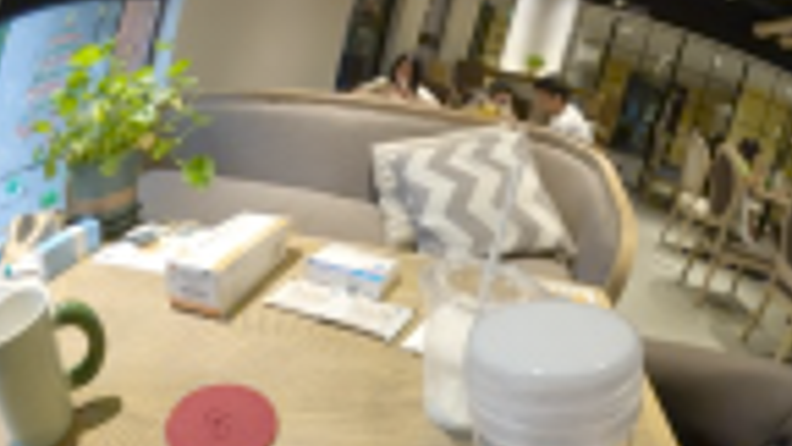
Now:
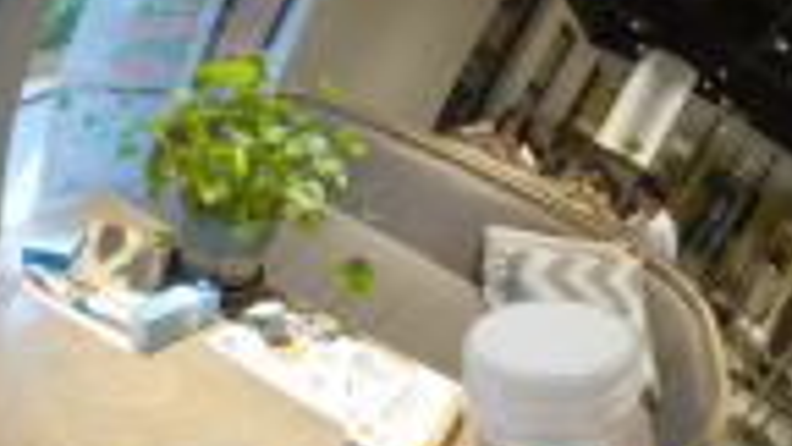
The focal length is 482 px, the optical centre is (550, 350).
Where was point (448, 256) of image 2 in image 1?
[343, 186]
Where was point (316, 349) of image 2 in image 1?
[177, 241]
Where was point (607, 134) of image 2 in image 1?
[508, 60]
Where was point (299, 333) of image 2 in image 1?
[166, 235]
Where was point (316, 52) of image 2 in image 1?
[195, 60]
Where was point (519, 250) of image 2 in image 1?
[401, 153]
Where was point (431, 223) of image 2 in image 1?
[322, 162]
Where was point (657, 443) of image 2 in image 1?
hidden
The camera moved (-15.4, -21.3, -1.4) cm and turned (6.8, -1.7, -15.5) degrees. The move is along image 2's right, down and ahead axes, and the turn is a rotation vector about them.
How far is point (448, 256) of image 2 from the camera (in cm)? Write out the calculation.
Same point in image 1: (343, 186)
Lens distortion: too large to triangulate
Depth by eye ≈ 146.9 cm
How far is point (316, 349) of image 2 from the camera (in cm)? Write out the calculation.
Same point in image 1: (177, 241)
Lens distortion: too large to triangulate
Depth by eye ≈ 52.7 cm
